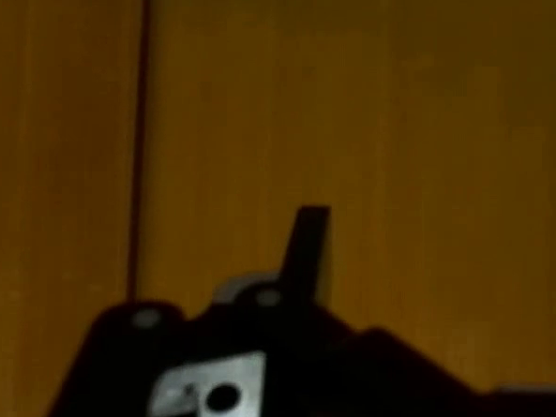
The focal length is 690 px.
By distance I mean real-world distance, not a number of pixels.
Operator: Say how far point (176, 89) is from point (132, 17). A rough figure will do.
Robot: 8 cm.
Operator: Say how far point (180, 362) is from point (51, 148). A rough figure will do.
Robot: 39 cm.
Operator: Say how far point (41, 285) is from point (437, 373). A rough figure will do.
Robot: 42 cm.
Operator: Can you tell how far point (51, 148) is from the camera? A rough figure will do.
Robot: 48 cm.
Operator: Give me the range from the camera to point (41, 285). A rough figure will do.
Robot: 47 cm.
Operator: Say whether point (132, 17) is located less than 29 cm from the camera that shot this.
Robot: No.
